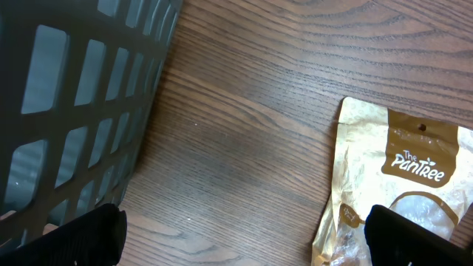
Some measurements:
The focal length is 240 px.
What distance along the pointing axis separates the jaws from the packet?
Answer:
4.7 inches
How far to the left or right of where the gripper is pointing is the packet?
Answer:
right 6.3 inches
